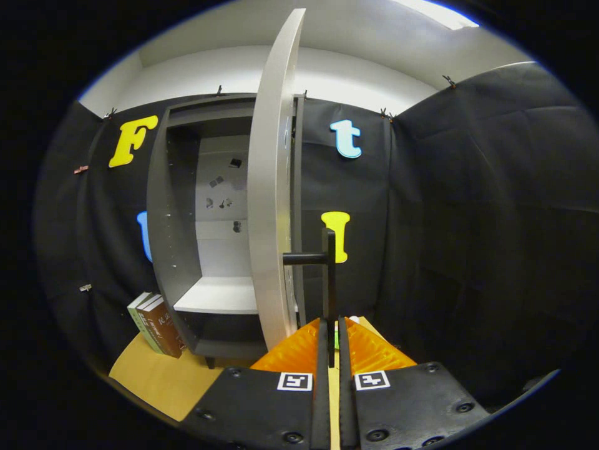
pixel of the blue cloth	not in frame
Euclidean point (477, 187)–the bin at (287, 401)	not in view
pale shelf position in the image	(217, 295)
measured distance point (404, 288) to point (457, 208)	63.8cm
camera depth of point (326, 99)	112.1cm
